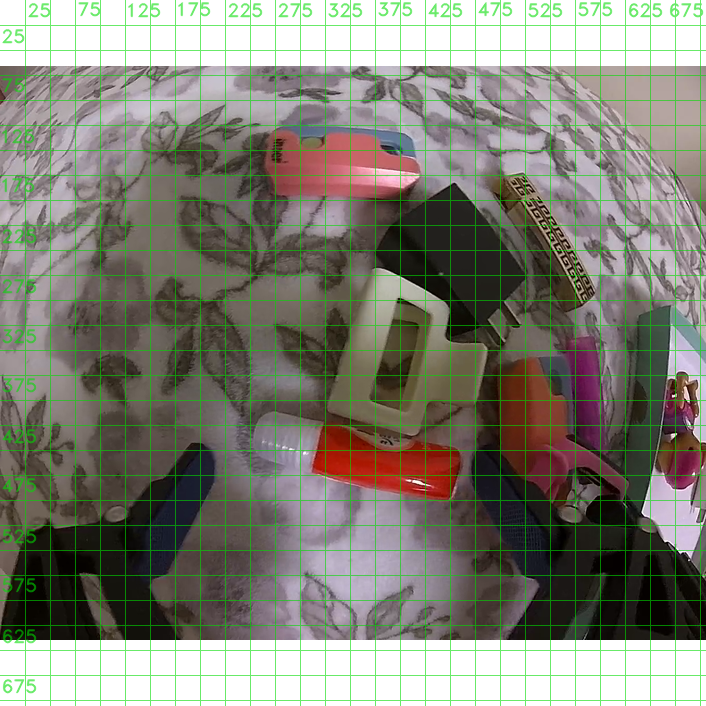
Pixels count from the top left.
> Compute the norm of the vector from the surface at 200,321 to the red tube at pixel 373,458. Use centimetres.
Approx. 9.0 cm
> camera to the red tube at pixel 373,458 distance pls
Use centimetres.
Approx. 10.6 cm
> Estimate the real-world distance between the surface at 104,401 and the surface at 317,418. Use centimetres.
Approx. 10.1 cm
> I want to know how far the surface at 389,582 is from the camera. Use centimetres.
Approx. 11.9 cm
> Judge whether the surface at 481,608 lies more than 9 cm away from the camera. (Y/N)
Y
